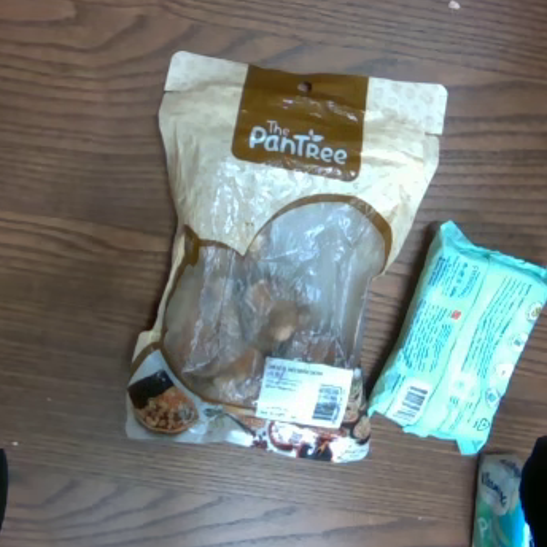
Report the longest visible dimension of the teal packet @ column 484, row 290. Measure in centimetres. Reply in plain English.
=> Physically, the teal packet @ column 484, row 290 is about 12 cm in length.
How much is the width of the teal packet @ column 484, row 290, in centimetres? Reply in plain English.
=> The teal packet @ column 484, row 290 is approximately 7 cm in width.
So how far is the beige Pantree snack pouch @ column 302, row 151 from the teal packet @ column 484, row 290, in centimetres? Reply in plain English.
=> The direct distance between the beige Pantree snack pouch @ column 302, row 151 and the teal packet @ column 484, row 290 works out to 13 cm.
